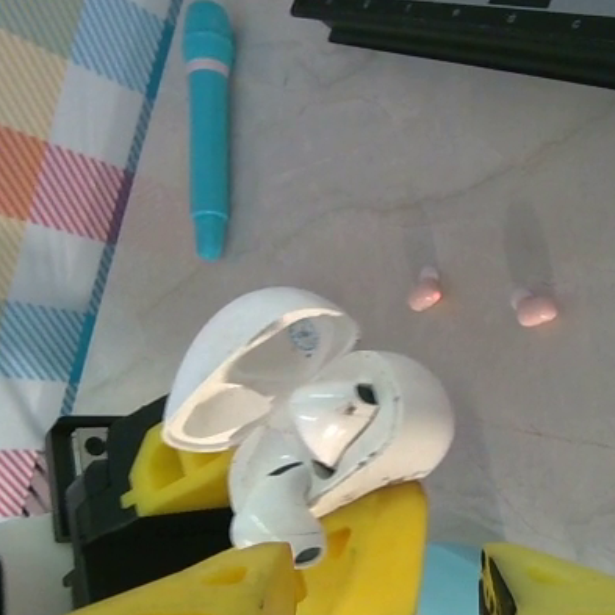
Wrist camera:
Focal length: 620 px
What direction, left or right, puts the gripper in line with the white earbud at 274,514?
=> Left
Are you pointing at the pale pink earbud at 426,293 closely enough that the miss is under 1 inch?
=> Nope
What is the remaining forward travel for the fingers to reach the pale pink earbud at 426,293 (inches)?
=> About 11.0 inches
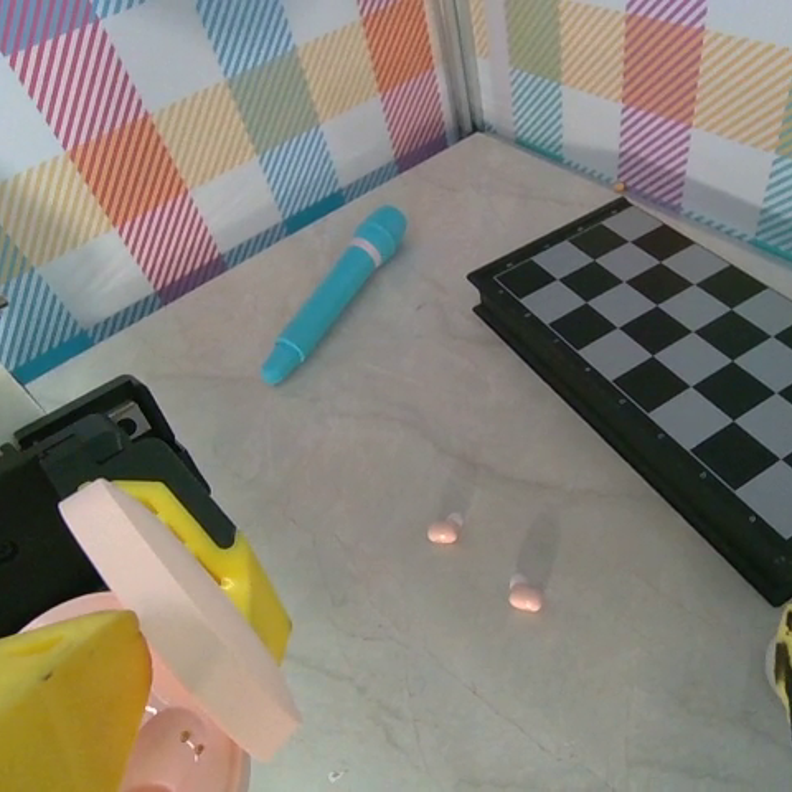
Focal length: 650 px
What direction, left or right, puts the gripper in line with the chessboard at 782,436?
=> Right
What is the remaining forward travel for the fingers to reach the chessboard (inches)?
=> About 11.9 inches
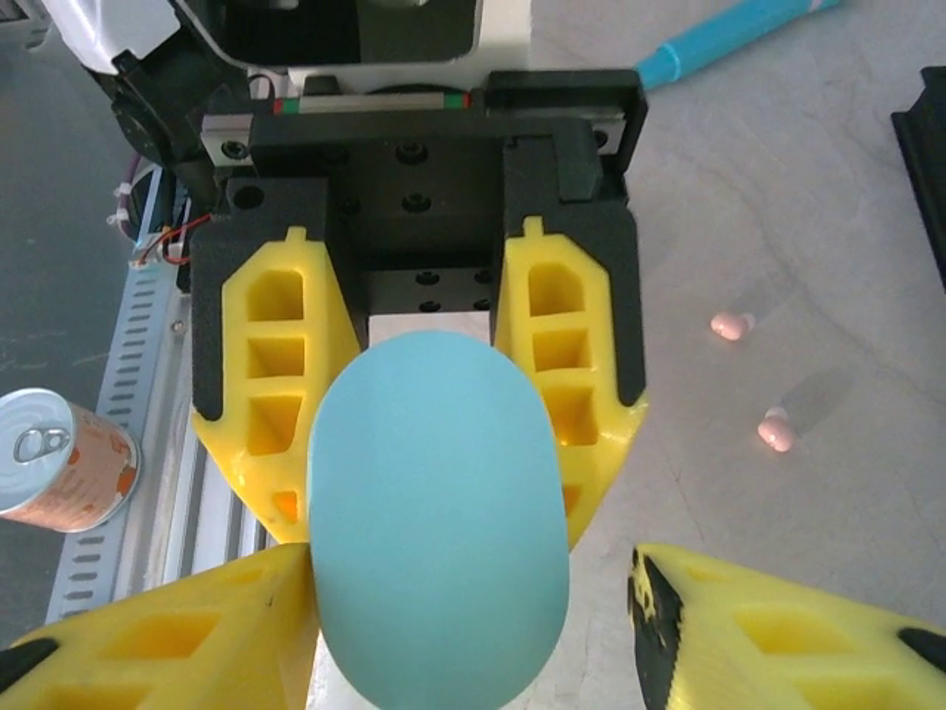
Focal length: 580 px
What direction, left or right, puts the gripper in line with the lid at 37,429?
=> Left
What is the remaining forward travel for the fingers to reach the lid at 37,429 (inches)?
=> About 8.5 inches
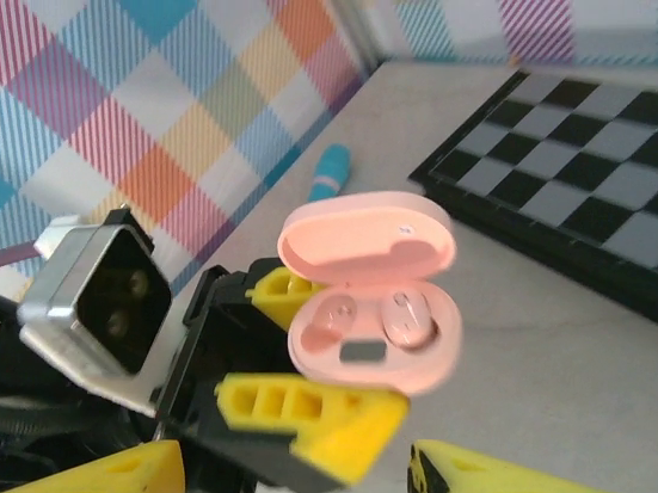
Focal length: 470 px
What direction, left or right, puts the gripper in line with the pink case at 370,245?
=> Right
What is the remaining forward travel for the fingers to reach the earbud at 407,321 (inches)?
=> About 2.4 inches
